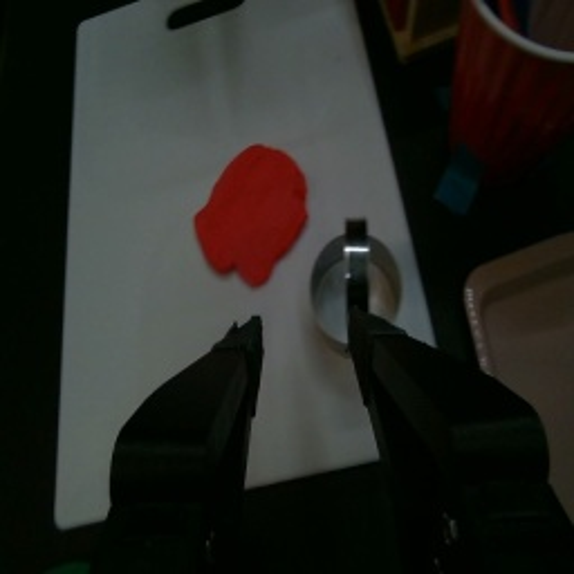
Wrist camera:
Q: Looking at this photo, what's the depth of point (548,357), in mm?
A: 217 millimeters.
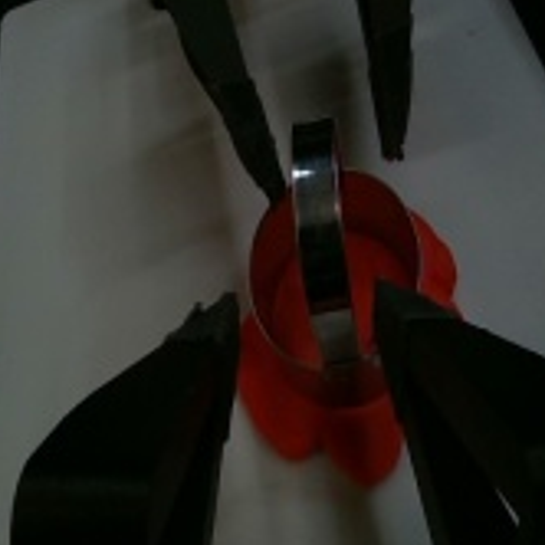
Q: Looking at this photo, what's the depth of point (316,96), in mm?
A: 258 millimeters.
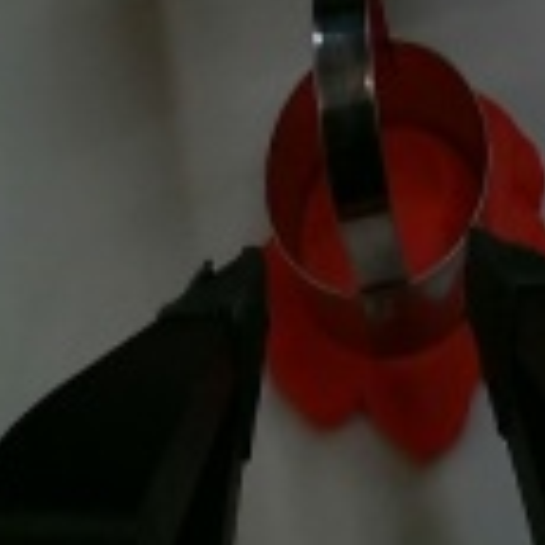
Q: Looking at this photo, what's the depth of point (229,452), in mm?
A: 122 millimeters.
